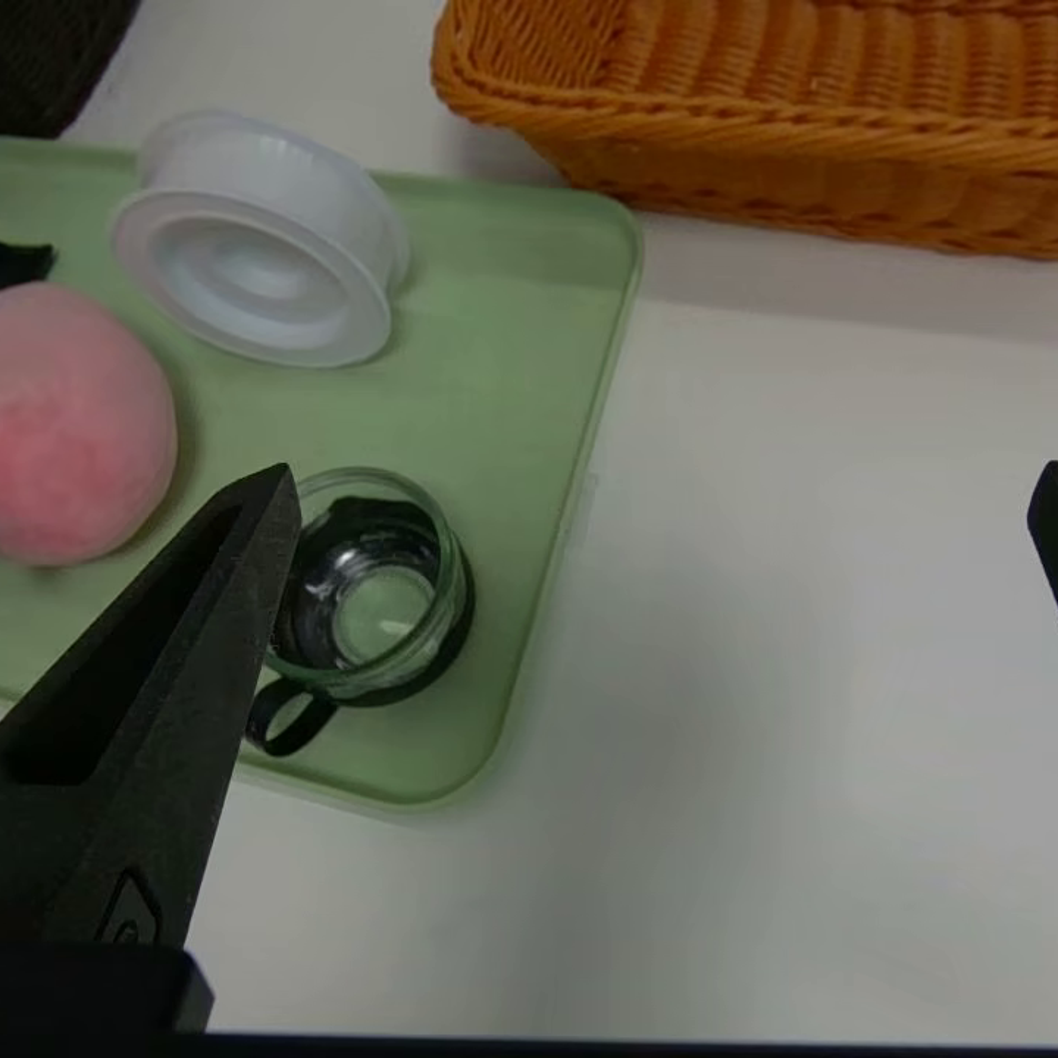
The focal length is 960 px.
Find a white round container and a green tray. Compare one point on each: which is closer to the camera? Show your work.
White round container: pixel (260, 237), depth ~ 34.5 cm
Green tray: pixel (463, 413), depth ~ 38.8 cm
Compare the depths: 34.5 < 38.8
Closer: white round container
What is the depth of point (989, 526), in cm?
34.0
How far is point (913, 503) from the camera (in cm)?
34.8
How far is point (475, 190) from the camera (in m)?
0.426
